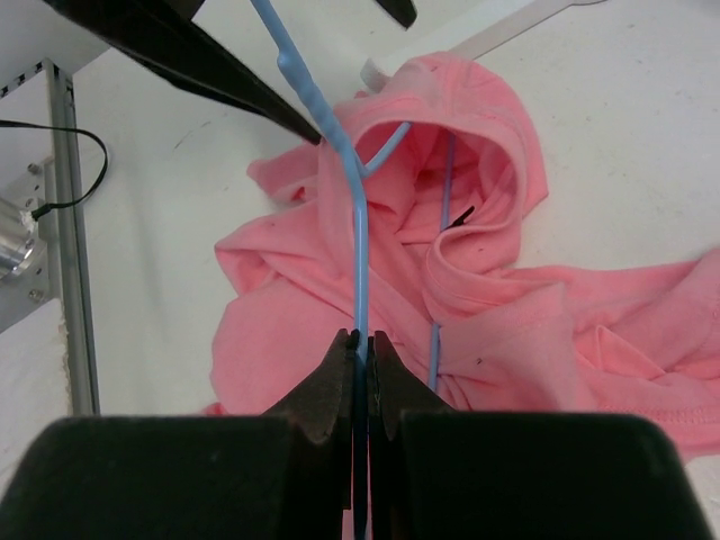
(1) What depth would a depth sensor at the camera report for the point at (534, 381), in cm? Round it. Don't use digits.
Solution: seventeen centimetres
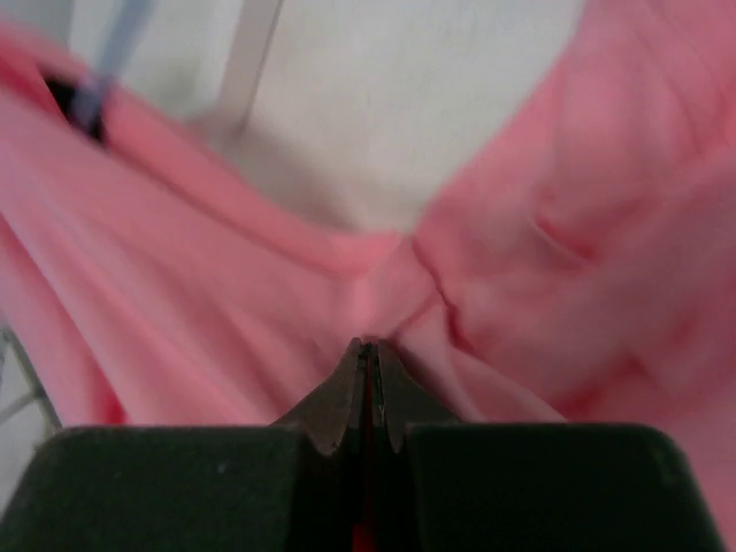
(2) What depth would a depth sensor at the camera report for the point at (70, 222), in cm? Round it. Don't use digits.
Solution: sixteen centimetres
